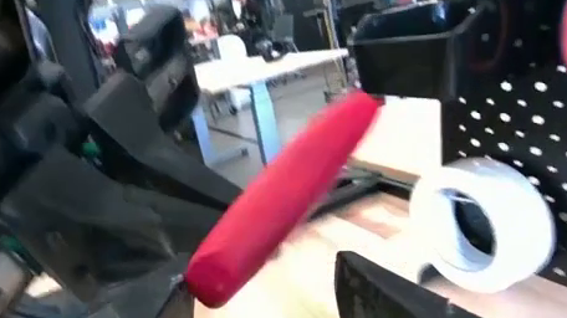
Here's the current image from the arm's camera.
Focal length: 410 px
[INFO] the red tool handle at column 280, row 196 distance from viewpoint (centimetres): 8.7
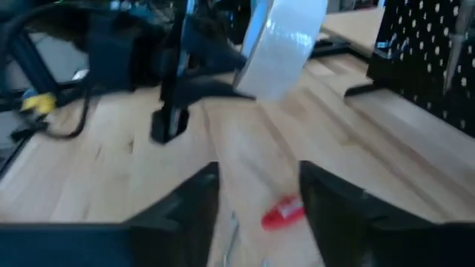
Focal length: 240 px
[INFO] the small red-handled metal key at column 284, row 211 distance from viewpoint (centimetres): 26.0
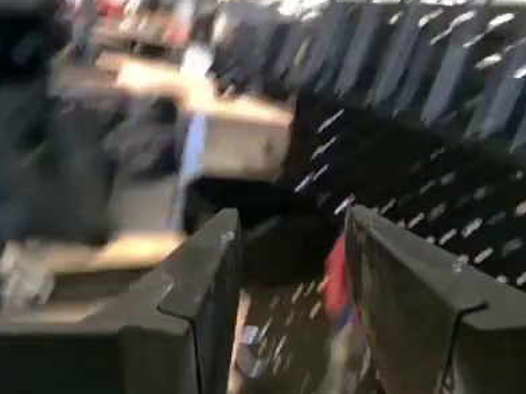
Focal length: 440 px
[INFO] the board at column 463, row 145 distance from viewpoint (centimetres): 28.2
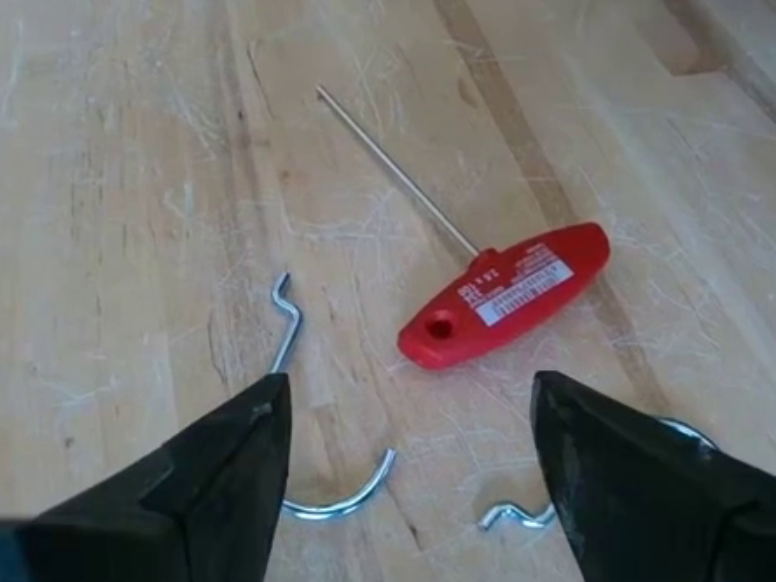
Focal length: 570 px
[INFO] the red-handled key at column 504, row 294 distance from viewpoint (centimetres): 16.5
